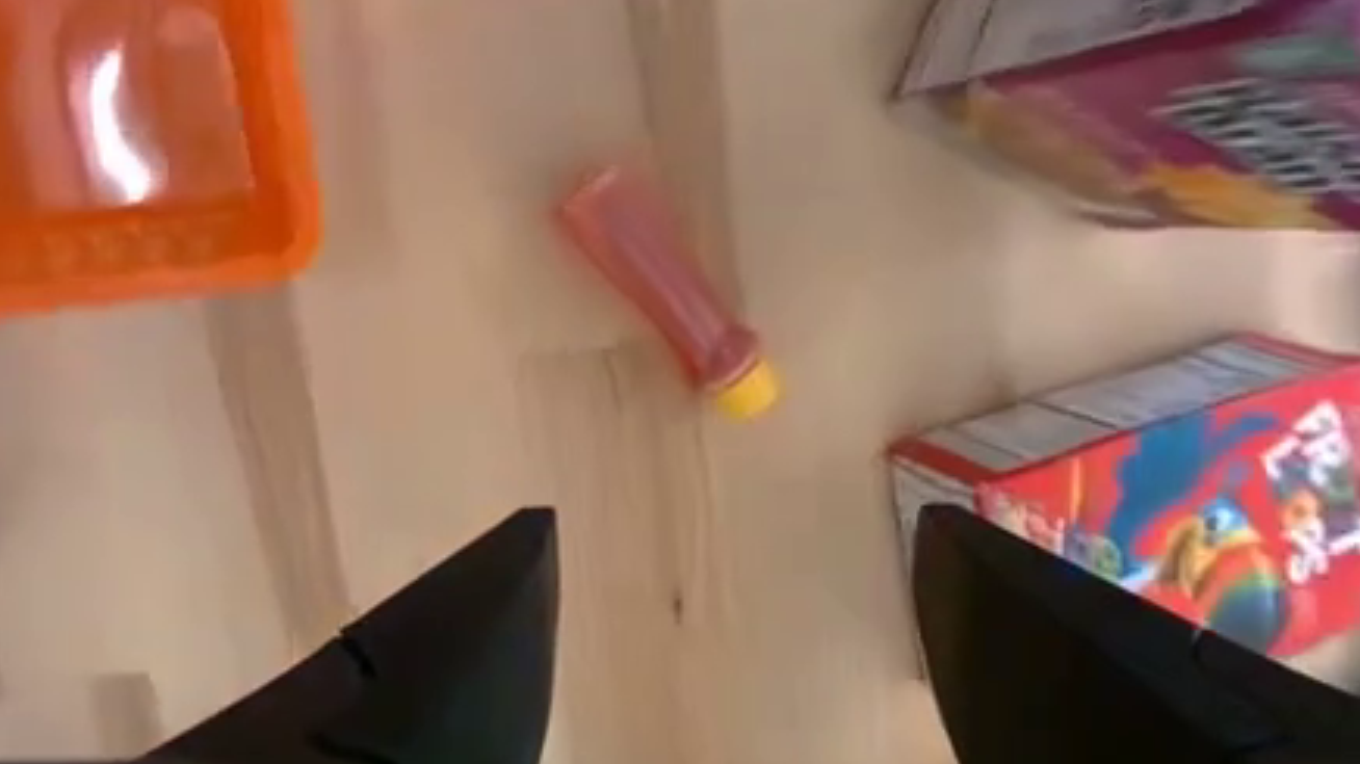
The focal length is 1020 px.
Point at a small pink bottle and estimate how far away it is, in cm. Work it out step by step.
Pixel: (662, 291)
Opposite edges: (585, 182), (771, 404)
Size in the image = √((771 − 585)² + (404 − 182)²) = 290 px
Real size ≈ 6.6 cm
Depth = focal length × real size ÷ size in the image = 1020 × 6.6 ÷ 290 = 23.2 cm
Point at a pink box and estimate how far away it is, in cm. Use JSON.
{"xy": [1261, 20], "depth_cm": 14.6}
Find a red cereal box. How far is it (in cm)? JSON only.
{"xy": [1152, 503], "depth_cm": 23.7}
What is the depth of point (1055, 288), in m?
0.27
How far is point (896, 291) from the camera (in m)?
0.26
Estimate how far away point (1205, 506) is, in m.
0.24
